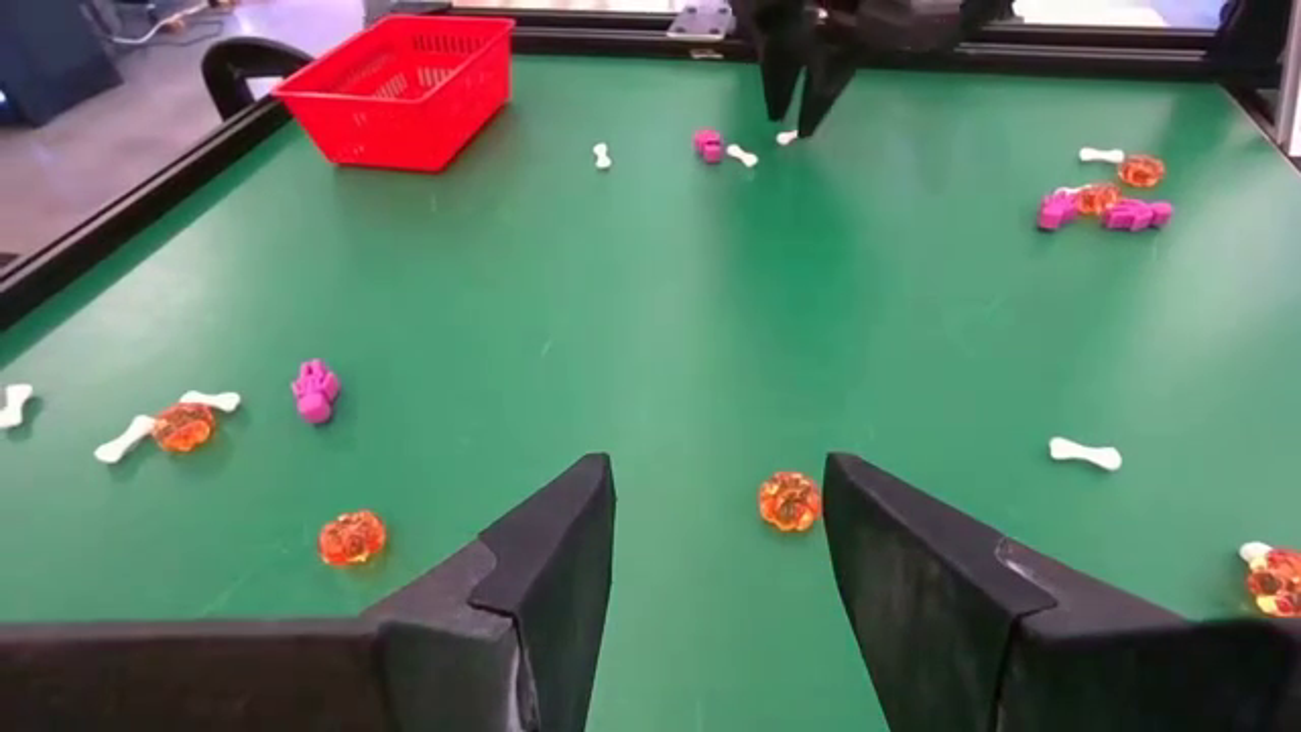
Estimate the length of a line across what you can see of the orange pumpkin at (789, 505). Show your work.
Actual size ≈ 2.3 cm
Edges: (789, 472), (789, 531)
Size in pixels = 531 − 472 = 59 px
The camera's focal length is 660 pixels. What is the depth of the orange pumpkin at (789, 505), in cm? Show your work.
Distance = focal length × actual size / size in pixels = 660 × 2.3 / 59 = 25.7 cm
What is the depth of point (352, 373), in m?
0.315
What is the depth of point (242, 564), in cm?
24.3
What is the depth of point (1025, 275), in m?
0.353
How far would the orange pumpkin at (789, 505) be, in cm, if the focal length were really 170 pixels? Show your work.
Distance = focal length × actual size / size in pixels = 170 × 2.3 / 59 = 6.6 cm
